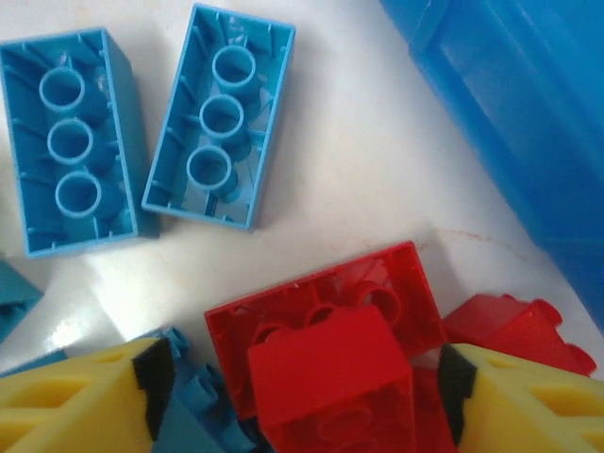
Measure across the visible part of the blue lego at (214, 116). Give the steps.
True size ≈ 3.2 cm
Opposite edges: (169, 106), (275, 130)
Size in the image = sqrt((275 - 169)^2 + (130 - 106)^2) = 109 px
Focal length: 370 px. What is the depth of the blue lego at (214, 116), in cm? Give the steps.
Depth = focal length * true size / size in the image = 370 * 3.2 / 109 = 10.9 cm
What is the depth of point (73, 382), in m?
0.070
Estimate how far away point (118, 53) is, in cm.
11.6
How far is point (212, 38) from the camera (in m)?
0.121
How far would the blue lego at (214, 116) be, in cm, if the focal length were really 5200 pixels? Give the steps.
Depth = focal length * true size / size in the image = 5200 * 3.2 / 109 = 152.7 cm
